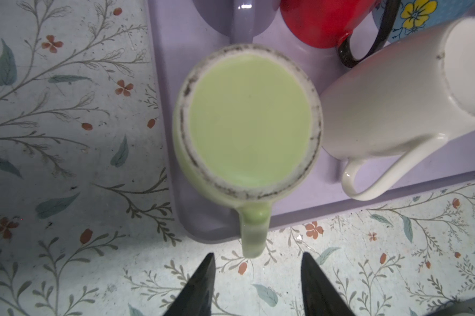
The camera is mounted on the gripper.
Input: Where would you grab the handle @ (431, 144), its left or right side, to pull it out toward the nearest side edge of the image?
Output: right
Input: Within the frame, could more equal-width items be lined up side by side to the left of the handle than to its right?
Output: yes
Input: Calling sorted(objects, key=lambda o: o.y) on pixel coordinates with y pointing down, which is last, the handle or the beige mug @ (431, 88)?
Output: the handle
